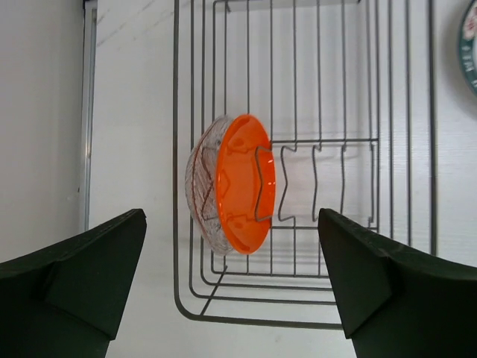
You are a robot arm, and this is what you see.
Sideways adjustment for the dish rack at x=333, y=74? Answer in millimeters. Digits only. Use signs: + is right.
+130
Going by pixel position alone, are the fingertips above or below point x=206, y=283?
above
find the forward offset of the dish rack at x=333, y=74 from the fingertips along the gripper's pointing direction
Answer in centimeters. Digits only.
27.2
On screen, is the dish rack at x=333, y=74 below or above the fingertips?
above
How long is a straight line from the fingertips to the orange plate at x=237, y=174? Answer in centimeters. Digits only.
13.6
